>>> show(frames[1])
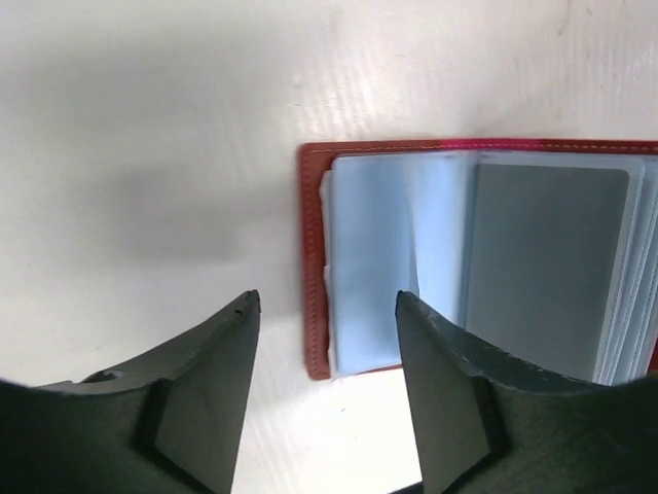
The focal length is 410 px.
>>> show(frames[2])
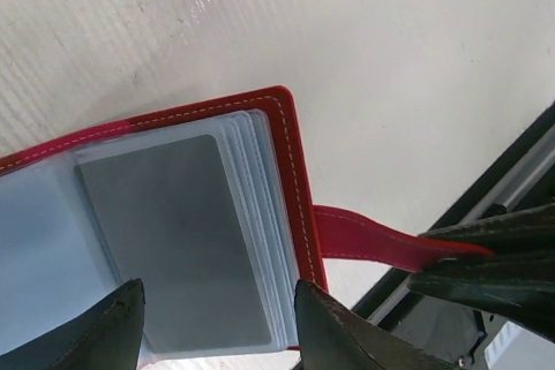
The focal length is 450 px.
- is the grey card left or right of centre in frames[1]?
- right
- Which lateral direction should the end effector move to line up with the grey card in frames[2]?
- left
